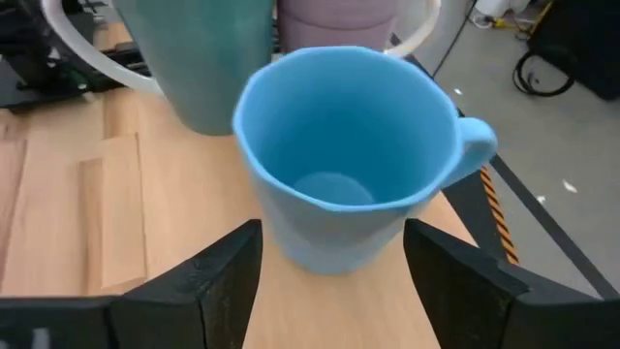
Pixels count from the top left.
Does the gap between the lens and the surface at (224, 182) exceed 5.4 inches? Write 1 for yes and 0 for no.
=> 1
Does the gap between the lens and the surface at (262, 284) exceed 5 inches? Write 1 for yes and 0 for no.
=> 1
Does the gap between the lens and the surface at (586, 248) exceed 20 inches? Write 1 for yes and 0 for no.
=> 1
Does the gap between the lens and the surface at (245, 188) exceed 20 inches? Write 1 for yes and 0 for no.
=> 0
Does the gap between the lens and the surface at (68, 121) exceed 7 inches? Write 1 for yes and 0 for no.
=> 1
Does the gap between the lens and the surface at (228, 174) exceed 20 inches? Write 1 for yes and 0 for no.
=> 0
